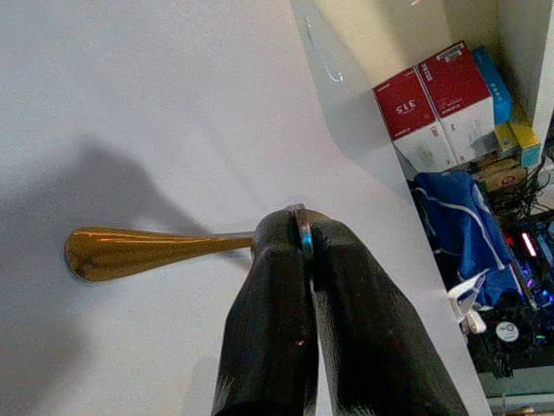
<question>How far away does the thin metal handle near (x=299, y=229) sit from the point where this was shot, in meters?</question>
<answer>Around 0.088 m</answer>
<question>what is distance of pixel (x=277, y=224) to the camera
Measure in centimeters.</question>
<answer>Around 9.1 cm</answer>
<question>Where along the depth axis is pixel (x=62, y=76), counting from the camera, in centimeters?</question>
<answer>Around 12.8 cm</answer>
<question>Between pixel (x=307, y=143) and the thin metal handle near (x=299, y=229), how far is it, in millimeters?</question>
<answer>Around 231 mm</answer>
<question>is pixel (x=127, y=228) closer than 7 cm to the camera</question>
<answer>No</answer>
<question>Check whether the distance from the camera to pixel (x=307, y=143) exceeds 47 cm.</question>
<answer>No</answer>
